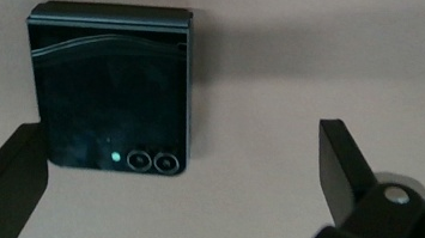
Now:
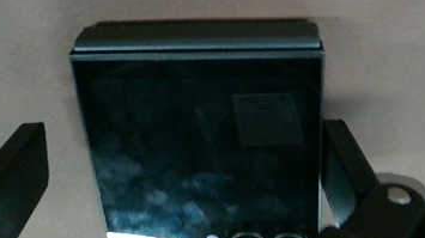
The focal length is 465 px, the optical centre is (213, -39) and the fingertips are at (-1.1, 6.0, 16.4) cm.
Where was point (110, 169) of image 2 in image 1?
[48, 100]
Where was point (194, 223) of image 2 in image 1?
[104, 143]
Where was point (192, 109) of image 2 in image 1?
[105, 62]
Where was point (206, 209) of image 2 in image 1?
[112, 134]
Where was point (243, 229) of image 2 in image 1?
[137, 148]
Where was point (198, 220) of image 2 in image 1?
[106, 141]
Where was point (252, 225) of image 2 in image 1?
[142, 146]
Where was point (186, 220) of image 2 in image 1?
[98, 141]
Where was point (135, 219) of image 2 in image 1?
[65, 138]
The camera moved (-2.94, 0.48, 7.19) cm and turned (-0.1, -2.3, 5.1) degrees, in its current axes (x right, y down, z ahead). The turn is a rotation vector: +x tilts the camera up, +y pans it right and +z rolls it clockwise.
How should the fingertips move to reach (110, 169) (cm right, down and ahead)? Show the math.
In image 1: (48, 100)
Lens distortion: small
Corrected for the turn = (48, 100) rotated by (0.1, 2.3, -5.1) degrees = (82, 110)
Shift in y = 110 − 169 = -59 px
Pixels from centre = 110 − (-39) = 149 px
Depth = (focal length × move down − pixels from centre × move ahead) / shift = (465 × 0.48 − 149 × 7.19) / (-59) = (223.2 − 1071.31) / (-59) = -848.11 / (-59) = 14.4 cm
Right of the camera = (x − centre x) × depth / focal length = (110 − 213) × 14.4 / 465 = -3.2 cm
Down from the camera = (y − centre y) × depth / focal length = (169 − (-39)) × 14.4 / 465 = 6.4 cm
Offset = (right, down, depth) − fingertips = (-3.2, 6.4, 14.4) − (-1.1, 6.0, 16.4) = (-2.1, 0.4, -2.0) cm
Between the fingers? maybe
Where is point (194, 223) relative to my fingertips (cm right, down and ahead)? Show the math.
In image 1: (104, 143)
Lens distortion: small
Corrected for the turn = (104, 143) rotated by (0.1, 2.3, -5.1) degrees = (140, 149)
Shift in y = 149 − 223 = -74 px
Pixels from centre = 149 − (-39) = 188 px
Depth = (focal length × move down − pixels from centre × move ahead) / shift = (465 × 0.48 − 188 × 7.19) / (-74) = (223.2 − 1351.72) / (-74) = -1128.52 / (-74) = 15.3 cm
Right of the camera = (x − centre x) × depth / focal length = (194 − 213) × 15.3 / 465 = -0.6 cm
Down from the camera = (y − centre y) × depth / focal length = (223 − (-39)) × 15.3 / 465 = 8.6 cm
Offset = (right, down, depth) − fingertips = (-0.6, 8.6, 15.3) − (-1.1, 6.0, 16.4) = (0.5, 2.6, -1.1) cm
Between the fingers? no
